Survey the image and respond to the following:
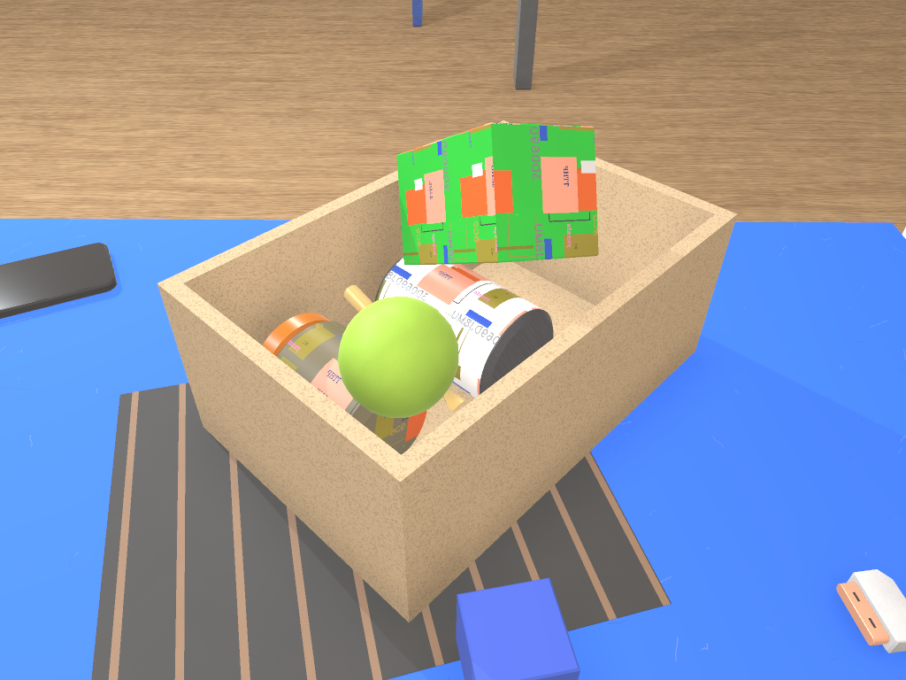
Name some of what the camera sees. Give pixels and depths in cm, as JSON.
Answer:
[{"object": "box", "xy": [500, 196], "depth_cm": 39.6}]

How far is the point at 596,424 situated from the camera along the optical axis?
0.461 m

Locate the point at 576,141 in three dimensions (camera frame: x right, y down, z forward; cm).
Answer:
(7.1, -11.4, 41.8)

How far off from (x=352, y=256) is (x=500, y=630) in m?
0.272

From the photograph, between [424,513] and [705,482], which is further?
[705,482]

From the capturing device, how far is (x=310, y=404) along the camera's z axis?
0.341m

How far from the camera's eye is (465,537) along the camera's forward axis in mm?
389

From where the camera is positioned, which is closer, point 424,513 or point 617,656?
point 424,513

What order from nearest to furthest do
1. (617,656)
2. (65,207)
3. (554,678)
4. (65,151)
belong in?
1. (554,678)
2. (617,656)
3. (65,207)
4. (65,151)

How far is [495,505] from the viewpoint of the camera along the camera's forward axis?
398 mm

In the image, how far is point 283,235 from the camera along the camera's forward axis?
1.473ft

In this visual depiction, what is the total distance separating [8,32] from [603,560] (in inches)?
129.57

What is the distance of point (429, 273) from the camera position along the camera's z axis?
494mm

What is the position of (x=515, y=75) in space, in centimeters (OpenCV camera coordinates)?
(20.9, -88.7, 244.2)

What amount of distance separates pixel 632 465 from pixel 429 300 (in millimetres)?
170

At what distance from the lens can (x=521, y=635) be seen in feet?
1.095

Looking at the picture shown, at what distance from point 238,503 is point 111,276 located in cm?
26.8

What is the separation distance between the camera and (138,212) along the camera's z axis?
1839 mm
